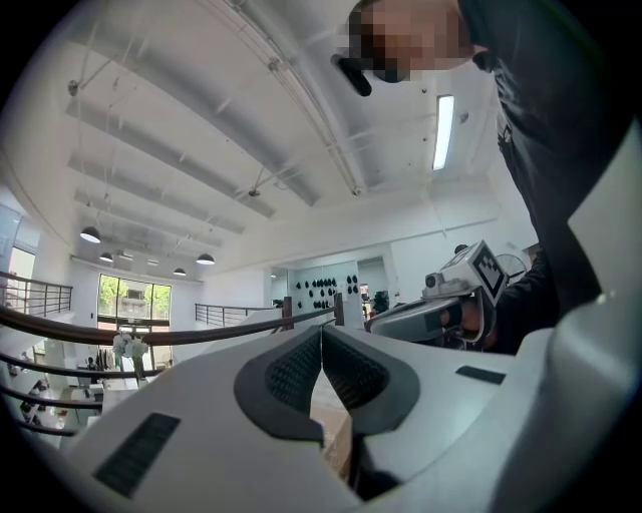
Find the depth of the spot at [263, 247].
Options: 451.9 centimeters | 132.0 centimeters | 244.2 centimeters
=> 451.9 centimeters
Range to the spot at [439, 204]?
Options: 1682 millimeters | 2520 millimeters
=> 2520 millimeters
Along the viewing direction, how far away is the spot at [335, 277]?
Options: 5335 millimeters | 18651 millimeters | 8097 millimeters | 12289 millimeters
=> 5335 millimeters
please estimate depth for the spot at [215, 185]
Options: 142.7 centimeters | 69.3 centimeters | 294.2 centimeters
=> 294.2 centimeters
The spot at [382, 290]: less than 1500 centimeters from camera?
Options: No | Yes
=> Yes
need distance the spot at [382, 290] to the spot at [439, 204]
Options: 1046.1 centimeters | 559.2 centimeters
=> 559.2 centimeters
